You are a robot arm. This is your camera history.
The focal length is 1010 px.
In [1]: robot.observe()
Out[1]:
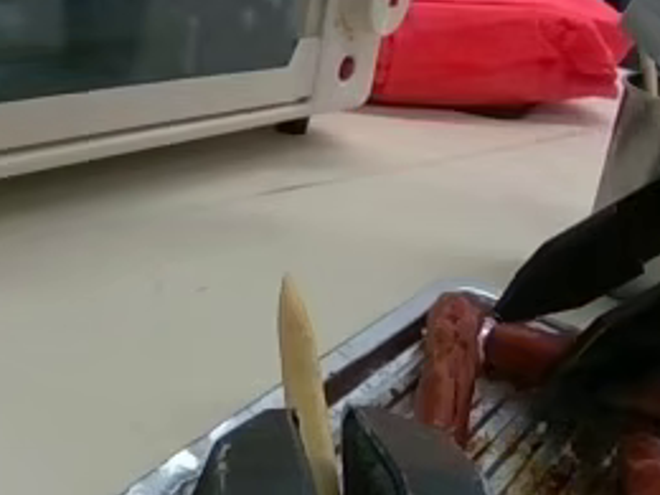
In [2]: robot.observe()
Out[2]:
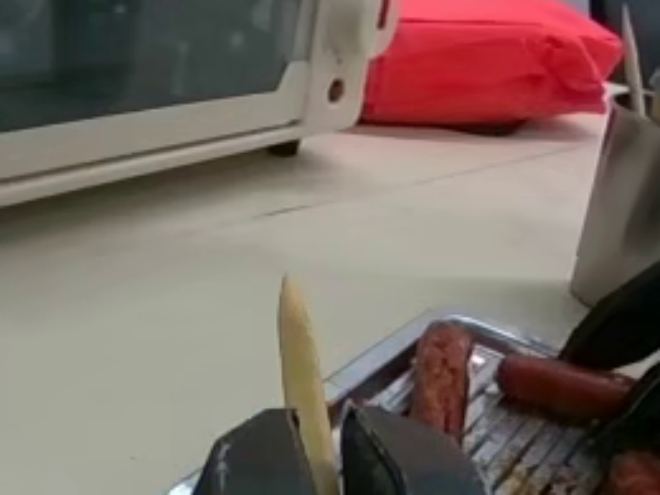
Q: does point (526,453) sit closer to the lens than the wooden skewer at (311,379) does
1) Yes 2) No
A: 2
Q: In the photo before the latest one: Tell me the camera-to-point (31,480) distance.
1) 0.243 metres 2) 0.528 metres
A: 1
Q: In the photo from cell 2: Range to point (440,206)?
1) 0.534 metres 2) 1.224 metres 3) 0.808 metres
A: 1
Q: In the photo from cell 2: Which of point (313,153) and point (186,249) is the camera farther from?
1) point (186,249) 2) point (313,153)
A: 2
